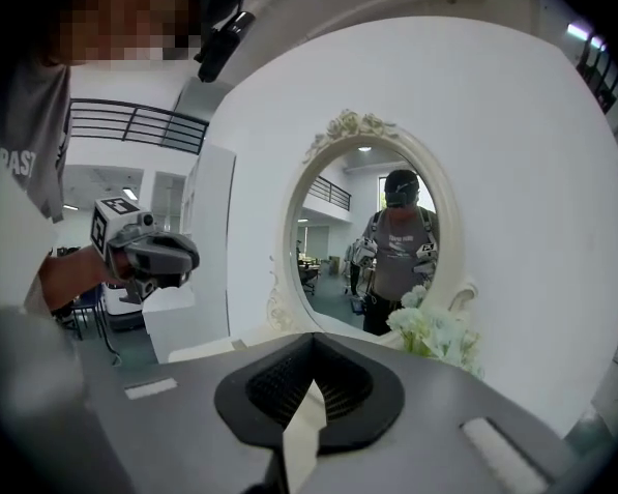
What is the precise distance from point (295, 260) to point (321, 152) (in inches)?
14.88

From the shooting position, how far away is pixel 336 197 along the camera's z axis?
0.46 m

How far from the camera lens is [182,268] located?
0.18 metres

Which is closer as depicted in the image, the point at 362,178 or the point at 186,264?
the point at 186,264

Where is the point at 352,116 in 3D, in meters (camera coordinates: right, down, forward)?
(0.116, -0.359, 0.352)

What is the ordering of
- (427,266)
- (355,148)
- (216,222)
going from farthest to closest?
(216,222) > (355,148) > (427,266)

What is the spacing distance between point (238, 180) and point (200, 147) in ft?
9.46

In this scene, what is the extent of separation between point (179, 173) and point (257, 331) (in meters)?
3.26

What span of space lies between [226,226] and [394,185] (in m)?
1.12

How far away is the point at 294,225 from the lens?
1.863 ft

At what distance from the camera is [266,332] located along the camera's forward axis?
1.987ft

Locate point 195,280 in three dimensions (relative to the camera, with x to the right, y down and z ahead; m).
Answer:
(-0.805, 0.227, 0.957)

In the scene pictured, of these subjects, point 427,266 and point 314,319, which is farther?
point 314,319

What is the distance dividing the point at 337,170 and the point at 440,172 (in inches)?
11.17

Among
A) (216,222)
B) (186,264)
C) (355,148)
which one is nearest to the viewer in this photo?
(186,264)

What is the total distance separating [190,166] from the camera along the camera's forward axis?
7.949ft

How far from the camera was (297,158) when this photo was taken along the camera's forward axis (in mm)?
554

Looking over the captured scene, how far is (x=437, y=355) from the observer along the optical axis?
0.15 metres

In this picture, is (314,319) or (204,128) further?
(204,128)

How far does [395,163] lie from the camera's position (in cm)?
33.0

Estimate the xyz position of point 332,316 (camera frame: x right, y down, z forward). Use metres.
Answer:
(0.076, 0.223, 0.473)

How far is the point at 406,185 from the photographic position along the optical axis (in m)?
0.32

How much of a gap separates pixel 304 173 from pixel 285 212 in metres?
0.15
